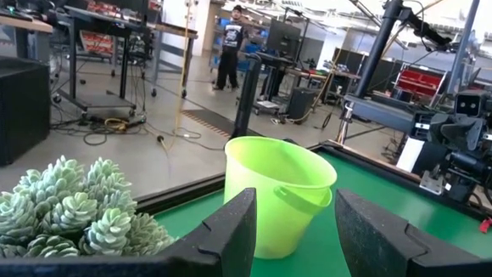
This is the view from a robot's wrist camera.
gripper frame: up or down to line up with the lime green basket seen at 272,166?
To aim directly at the lime green basket seen at 272,166, the end effector must shift, in its own frame, down.
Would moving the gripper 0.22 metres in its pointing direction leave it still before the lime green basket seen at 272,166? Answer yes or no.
Yes.
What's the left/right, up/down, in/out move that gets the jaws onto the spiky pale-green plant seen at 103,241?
Looks like 0.096 metres to the left, 0.034 metres down and 0.017 metres forward.
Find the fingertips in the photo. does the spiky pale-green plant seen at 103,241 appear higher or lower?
The spiky pale-green plant seen at 103,241 is lower in the photo.
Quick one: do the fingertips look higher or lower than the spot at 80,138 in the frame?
In the frame, the fingertips appear lower than the spot at 80,138.
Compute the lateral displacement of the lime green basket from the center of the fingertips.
0.011 metres to the left to line up with the lime green basket.
